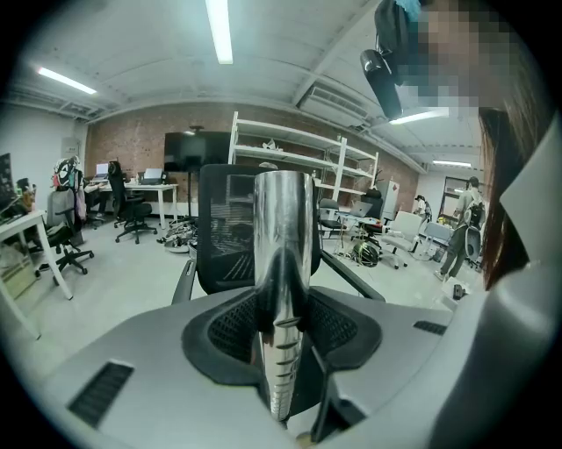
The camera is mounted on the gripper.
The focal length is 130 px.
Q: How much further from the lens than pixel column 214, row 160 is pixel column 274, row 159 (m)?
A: 0.62 m
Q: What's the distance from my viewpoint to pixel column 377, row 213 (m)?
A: 2.65 m
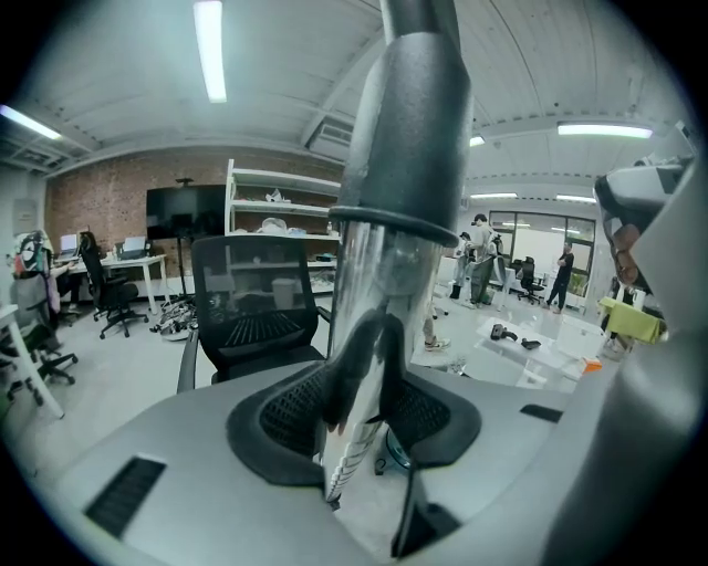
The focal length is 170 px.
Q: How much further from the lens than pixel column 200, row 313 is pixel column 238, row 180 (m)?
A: 1.66 m
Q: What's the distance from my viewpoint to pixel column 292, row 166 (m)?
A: 2.73 m
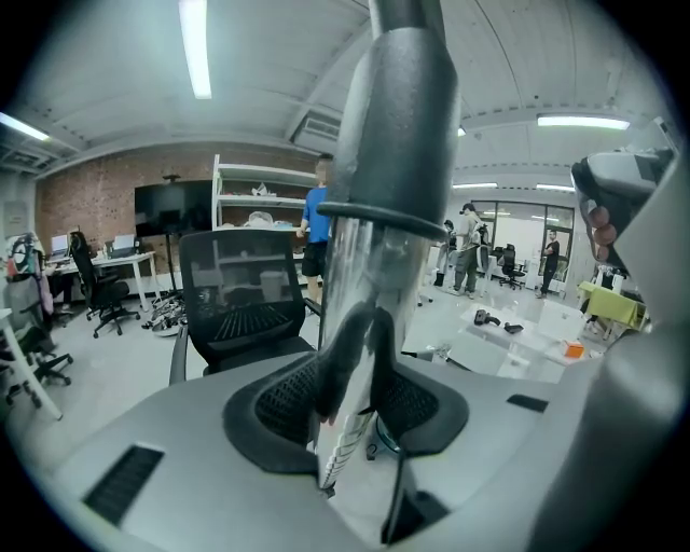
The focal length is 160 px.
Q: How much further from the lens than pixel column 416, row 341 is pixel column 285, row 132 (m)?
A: 0.93 m
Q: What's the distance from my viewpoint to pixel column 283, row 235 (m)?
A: 0.78 m
